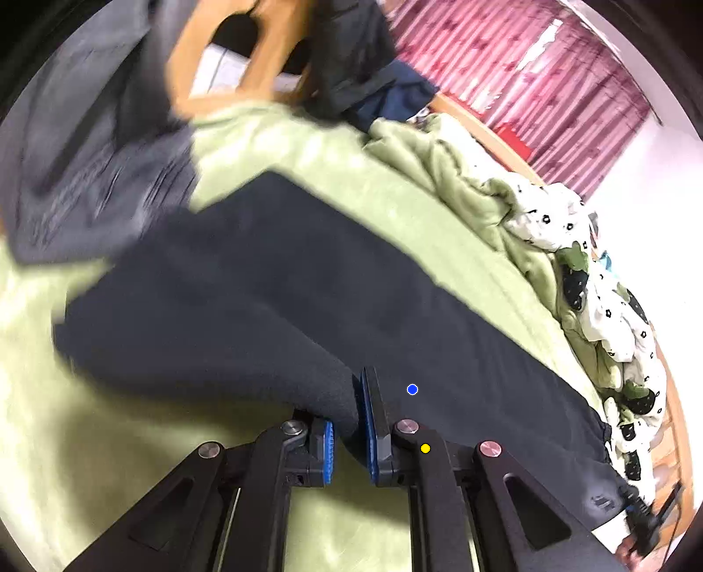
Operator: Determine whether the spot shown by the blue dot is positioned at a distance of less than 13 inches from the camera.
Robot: yes
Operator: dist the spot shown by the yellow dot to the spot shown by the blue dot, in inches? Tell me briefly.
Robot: Somewhere around 6.4 inches.
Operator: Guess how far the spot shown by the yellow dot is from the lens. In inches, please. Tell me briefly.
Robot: 2.6 inches, roughly.
